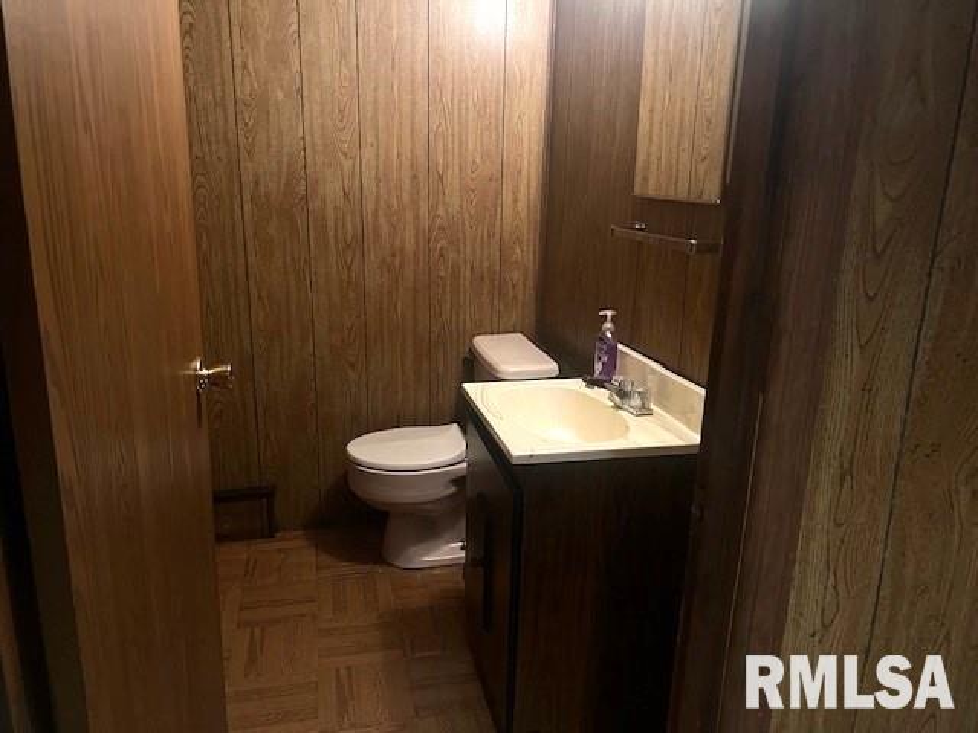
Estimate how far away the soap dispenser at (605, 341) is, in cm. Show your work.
Opposite edges: (607, 308), (604, 382)
True span ≈ 21.0 cm
Apparent span = √((607 - 604)² + (382 - 308)²) = 74 px
Focal length ≈ 720 px
Distance from the camera = focal length × true span / apparent span = 720 × 21.0 / 74 = 204.3 cm
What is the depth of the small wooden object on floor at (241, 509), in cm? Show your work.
Opposite edges: (214, 513), (275, 513)
True span ≈ 23.5 cm
Apparent span = 275 - 214 = 61 px
Distance from the camera = focal length × true span / apparent span = 720 × 23.5 / 61 = 277.4 cm
